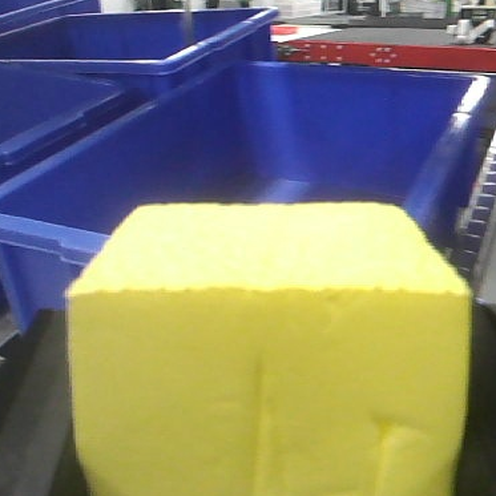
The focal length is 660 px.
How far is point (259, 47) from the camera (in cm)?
118.5
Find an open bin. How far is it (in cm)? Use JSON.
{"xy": [294, 134], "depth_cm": 97.5}
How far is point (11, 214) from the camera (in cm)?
54.6
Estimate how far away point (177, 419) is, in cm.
8.2
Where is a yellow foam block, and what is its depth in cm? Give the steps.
Position in the image: (267, 329)
Opposite edges: (68, 357), (470, 357)
Size in pixels = 470 - 68 = 402 px
Actual size ≈ 5.0 cm
Distance from the camera = focal length × actual size / size in pixels = 660 × 5.0 / 402 = 8.2 cm
